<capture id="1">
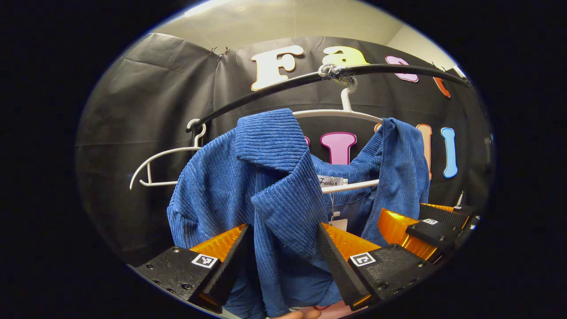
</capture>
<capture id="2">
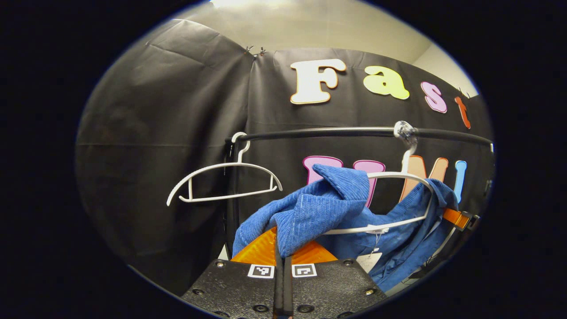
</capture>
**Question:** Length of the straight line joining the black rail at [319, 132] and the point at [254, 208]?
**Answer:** ~0.497 m

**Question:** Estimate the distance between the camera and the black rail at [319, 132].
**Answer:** ~0.239 m

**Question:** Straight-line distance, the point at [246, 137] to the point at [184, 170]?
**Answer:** ~0.249 m

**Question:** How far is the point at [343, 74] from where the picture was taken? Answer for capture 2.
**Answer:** ~0.498 m

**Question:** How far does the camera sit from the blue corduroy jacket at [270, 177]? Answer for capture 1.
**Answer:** ~0.112 m

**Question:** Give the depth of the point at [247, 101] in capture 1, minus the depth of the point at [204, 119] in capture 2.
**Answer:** -0.221 m

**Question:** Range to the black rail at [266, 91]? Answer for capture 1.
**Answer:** ~0.200 m

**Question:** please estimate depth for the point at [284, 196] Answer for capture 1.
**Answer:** ~0.097 m

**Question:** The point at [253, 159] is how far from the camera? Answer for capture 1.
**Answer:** ~0.105 m

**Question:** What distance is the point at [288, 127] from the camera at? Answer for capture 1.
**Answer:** ~0.117 m

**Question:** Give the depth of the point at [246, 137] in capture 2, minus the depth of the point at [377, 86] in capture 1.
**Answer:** -0.057 m

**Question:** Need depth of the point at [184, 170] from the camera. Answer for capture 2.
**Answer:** ~0.374 m

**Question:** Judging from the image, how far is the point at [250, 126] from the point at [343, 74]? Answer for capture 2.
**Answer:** ~0.539 m

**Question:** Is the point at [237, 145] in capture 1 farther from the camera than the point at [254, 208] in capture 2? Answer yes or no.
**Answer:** No

